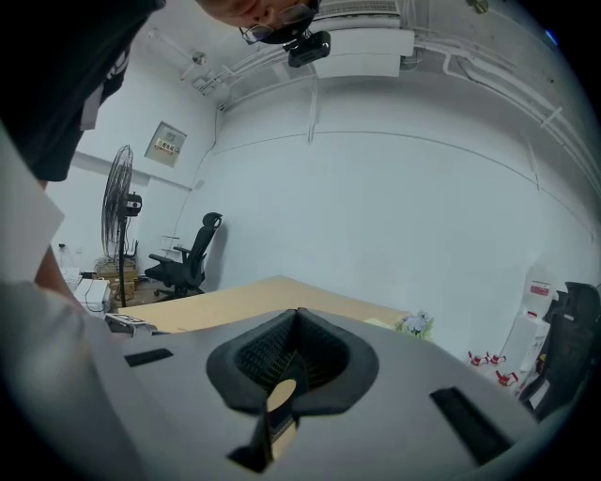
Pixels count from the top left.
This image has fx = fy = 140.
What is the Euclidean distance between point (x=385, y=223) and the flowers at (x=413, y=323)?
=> 703 millimeters
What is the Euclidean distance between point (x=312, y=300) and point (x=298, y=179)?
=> 953 millimeters
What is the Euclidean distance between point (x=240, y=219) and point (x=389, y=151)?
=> 1478 millimeters
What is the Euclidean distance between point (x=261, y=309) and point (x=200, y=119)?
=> 2682 millimeters
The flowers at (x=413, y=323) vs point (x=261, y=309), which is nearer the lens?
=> The flowers at (x=413, y=323)
